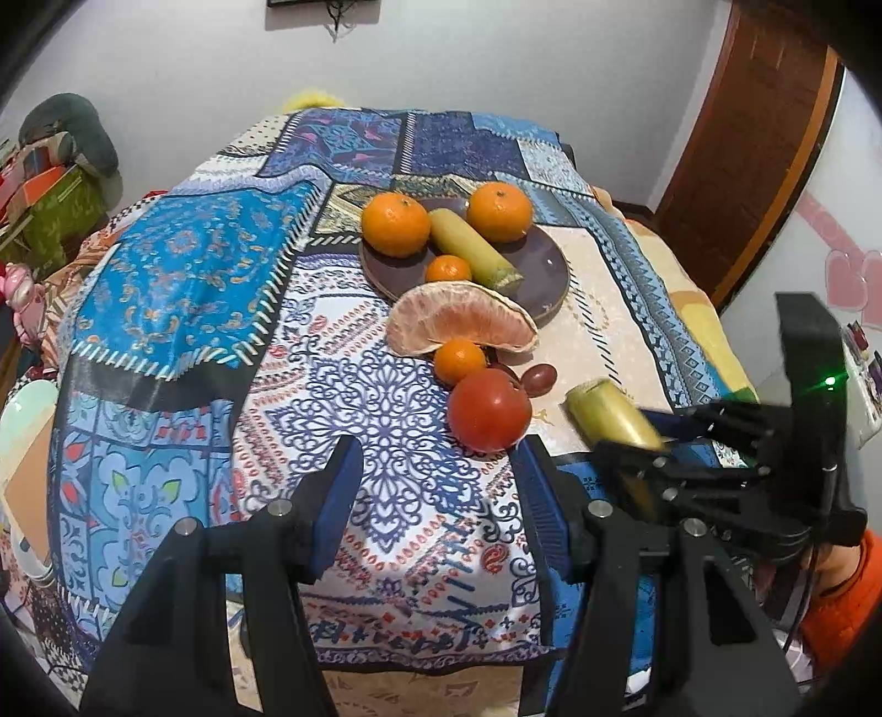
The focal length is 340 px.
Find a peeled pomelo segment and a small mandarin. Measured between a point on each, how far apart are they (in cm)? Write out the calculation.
Peeled pomelo segment: pixel (461, 326), depth ≈ 22.4 cm
Small mandarin: pixel (448, 269), depth ≈ 25.4 cm
Offset in the image plane ≈ 4.7 cm
Depth offset = 25.4 - 22.4 = 3.0 cm
Straight-line distance = sqrt(offset in the image plane^2 + depth offset^2) = sqrt(4.7^2 + 3.0^2) = 5.6 cm
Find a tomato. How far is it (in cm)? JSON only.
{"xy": [490, 410], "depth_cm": 17.4}
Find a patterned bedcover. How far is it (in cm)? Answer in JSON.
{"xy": [182, 287], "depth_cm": 21.8}
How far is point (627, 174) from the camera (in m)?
1.64
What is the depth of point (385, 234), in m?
0.26
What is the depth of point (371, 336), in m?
0.24
